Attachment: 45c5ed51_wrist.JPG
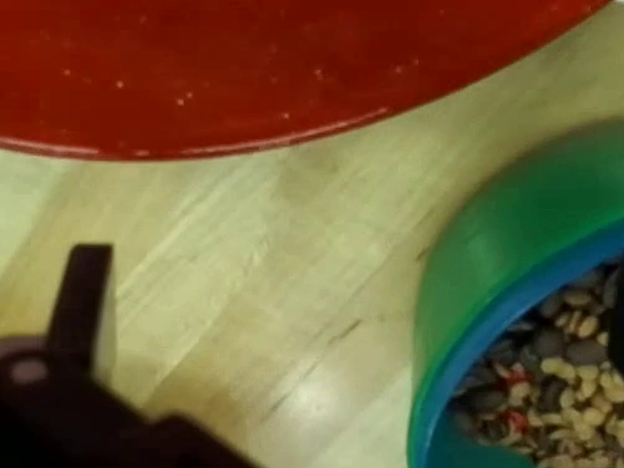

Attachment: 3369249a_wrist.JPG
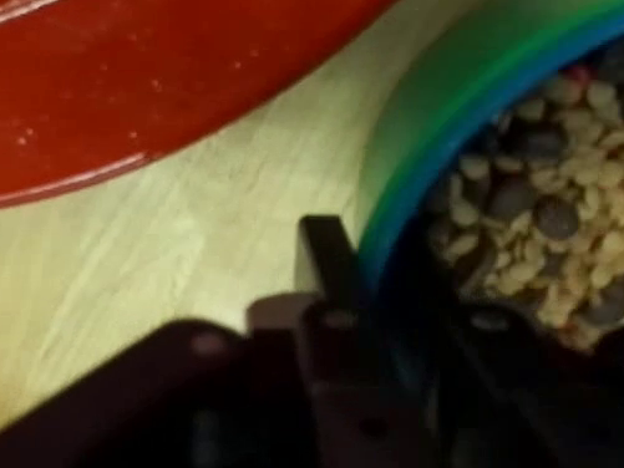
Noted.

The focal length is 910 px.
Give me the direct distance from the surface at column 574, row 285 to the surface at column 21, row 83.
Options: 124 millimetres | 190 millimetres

124 millimetres

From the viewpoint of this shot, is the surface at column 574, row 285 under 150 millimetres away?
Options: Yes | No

No

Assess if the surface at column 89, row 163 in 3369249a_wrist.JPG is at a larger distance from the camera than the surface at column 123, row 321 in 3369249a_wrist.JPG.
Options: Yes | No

No

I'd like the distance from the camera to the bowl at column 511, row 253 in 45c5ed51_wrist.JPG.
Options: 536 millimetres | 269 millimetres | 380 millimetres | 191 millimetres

191 millimetres

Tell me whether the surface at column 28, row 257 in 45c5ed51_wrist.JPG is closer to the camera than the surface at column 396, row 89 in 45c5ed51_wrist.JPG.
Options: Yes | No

No

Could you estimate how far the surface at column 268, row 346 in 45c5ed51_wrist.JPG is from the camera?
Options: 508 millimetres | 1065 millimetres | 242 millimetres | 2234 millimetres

242 millimetres

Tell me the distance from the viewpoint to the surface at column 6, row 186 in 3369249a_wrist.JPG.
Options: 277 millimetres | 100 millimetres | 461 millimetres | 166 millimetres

166 millimetres

